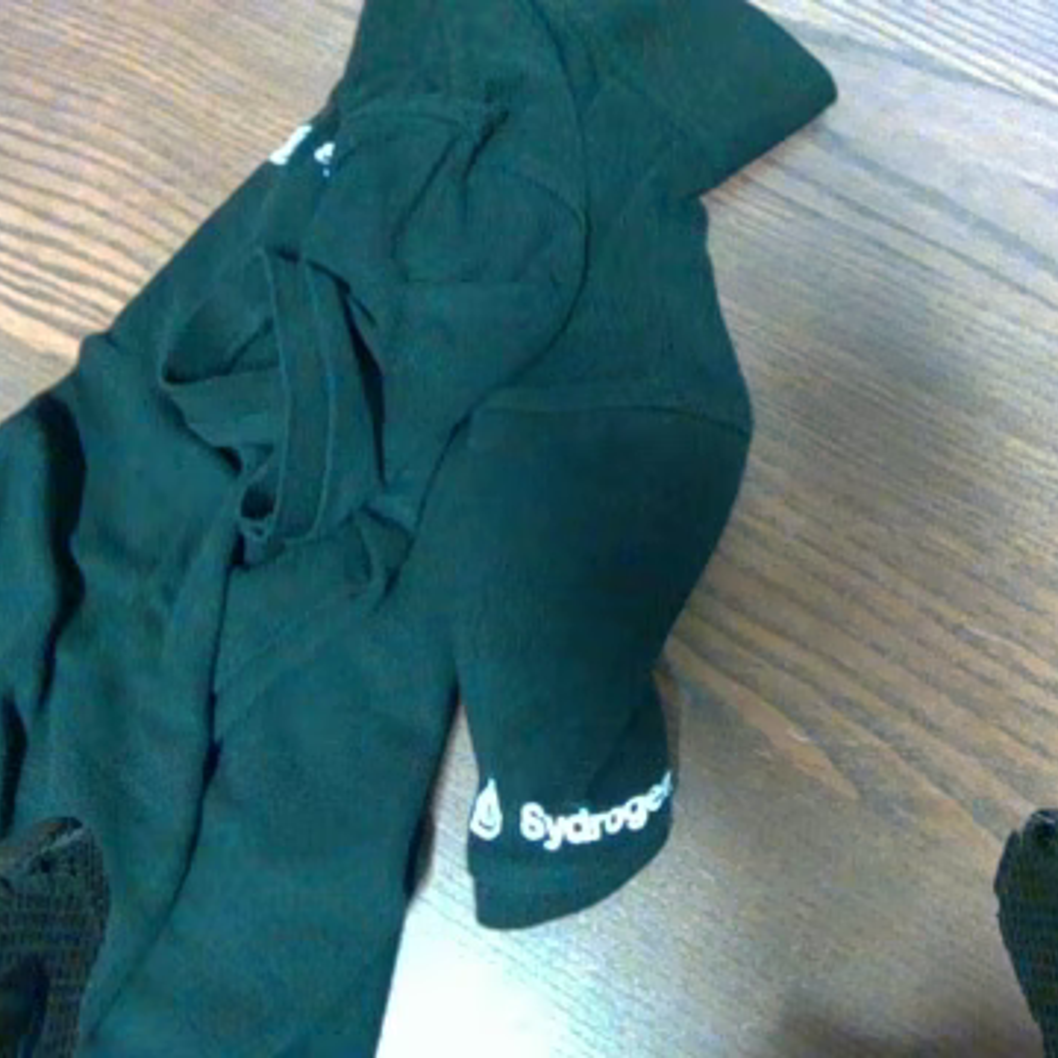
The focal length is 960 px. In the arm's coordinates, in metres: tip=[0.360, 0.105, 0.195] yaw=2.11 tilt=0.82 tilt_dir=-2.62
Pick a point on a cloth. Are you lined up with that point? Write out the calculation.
Cloth: at (351, 504)
Spot straight below the gripper: (541, 881)
Gap right in the picture ≈ -0.061 m
Gap up in the picture ≈ 0.110 m
Picture right, in the arm's axes = (cos(yaw), sin(yaw)) = (cos(2.11), sin(2.11)) = (-0.513, 0.858)
Picture up, in the arm's axes = (-sin(yaw), cos(yaw)) = (-0.858, -0.513)
Move = gap right × picture right + gap up × picture up = -0.061 × (-0.513, 0.858) + 0.110 × (-0.858, -0.513) = (-0.063, -0.109) m
New position = tip + move = (0.360, 0.105) + (-0.063, -0.109) = (0.297, -0.004) m
Distance to move = √((-0.063)² + (-0.109)²) = 0.126 m
Lined up (within 0.02 m)? 0.126 ≥ 0.02, so no
